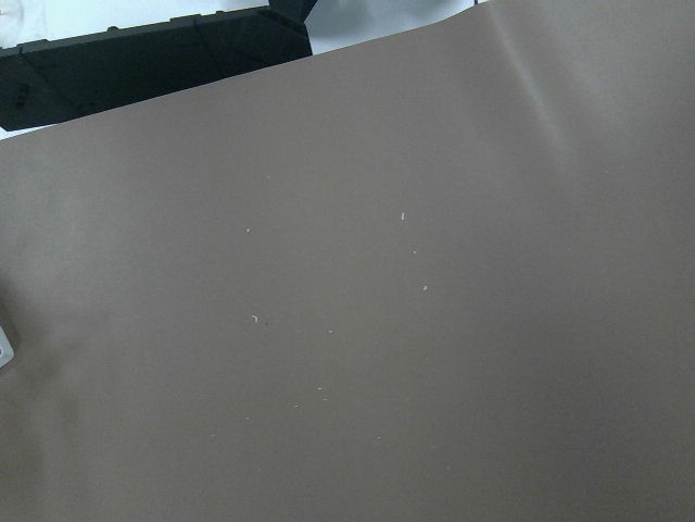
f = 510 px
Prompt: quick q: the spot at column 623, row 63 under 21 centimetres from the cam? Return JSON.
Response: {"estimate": false}

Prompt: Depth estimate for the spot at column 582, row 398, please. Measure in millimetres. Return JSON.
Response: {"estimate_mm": 408}

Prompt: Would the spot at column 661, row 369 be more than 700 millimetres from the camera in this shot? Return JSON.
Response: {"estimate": false}

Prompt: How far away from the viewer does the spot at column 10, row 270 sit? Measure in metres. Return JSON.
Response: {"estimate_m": 0.492}

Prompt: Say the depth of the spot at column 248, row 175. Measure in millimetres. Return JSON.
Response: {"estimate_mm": 498}

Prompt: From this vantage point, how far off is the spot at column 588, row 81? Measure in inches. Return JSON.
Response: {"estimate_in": 19.4}

